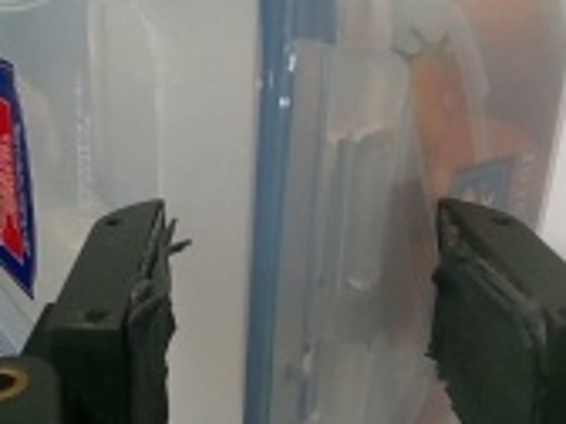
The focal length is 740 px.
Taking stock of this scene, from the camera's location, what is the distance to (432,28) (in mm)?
98

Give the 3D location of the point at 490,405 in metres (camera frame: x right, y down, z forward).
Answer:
(0.024, 0.022, 0.086)

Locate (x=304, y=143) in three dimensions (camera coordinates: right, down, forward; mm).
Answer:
(2, -8, 86)

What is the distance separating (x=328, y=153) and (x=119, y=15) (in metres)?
0.068

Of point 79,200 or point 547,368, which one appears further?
point 79,200

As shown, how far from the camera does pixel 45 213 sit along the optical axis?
192 mm

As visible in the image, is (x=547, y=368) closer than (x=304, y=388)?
Yes

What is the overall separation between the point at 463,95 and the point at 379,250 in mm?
29

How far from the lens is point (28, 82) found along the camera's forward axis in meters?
0.184

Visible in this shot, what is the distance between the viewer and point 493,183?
0.131 m

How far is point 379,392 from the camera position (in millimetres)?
116

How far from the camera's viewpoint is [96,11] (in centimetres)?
14.8

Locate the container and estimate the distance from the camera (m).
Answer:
(318, 153), 0.087 m

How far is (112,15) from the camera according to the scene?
0.139m

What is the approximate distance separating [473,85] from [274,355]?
5.2 cm

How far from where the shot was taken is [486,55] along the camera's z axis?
0.115m

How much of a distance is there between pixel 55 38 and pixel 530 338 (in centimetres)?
13.2

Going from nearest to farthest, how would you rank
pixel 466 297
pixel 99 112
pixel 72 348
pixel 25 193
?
pixel 72 348 → pixel 466 297 → pixel 99 112 → pixel 25 193
